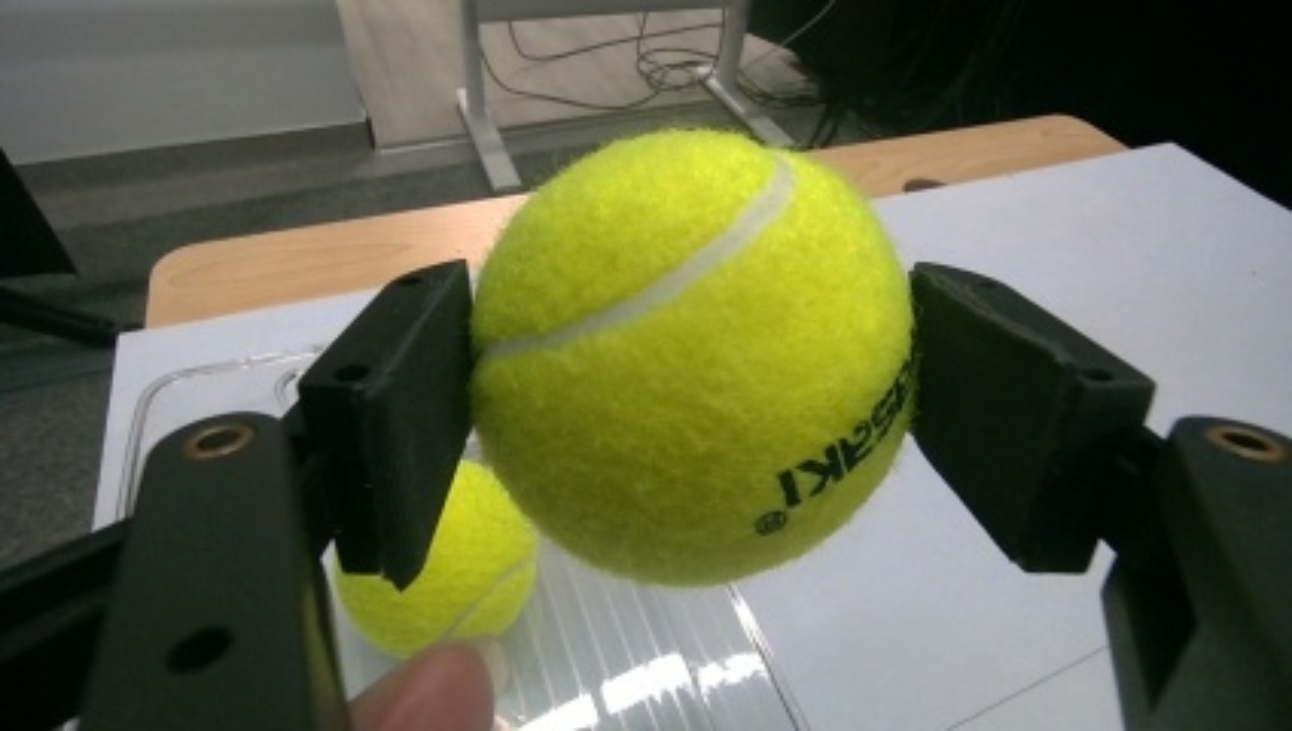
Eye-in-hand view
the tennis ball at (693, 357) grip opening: 5 cm
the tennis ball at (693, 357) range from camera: 7 cm
